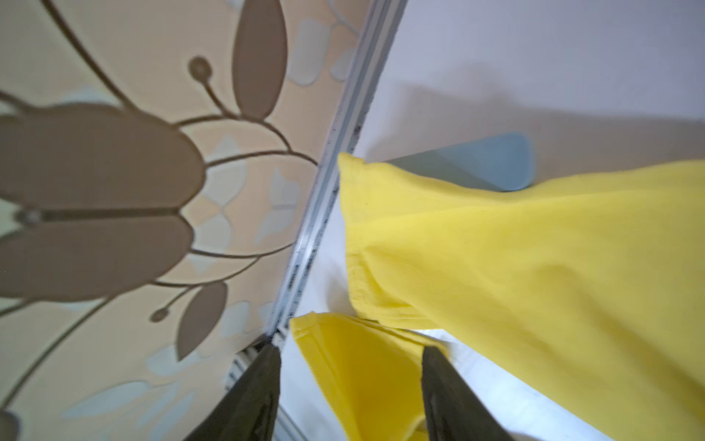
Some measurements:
The point at x=220, y=18 or the point at x=60, y=141: which one is nearer the camera? Format: JSON

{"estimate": "point at x=60, y=141"}

Find the depth of the point at x=303, y=271. (in centimetres) Format: JSON

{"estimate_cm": 35.7}

Camera distance of the point at x=579, y=257 (centimetres)? Format: JSON

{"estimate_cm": 16.0}

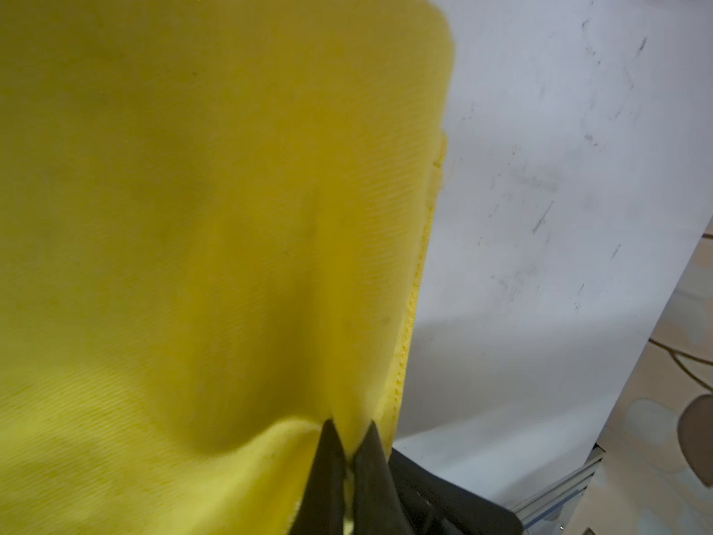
The point at x=47, y=103 or the point at x=471, y=362: which one is nearer the camera? Format: JSON

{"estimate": "point at x=47, y=103"}

Find the depth of the point at x=137, y=259. (in centimetres) Format: JSON

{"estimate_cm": 8.8}

Camera distance of the point at x=323, y=509 (centimetres)? Format: JSON

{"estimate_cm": 6.2}

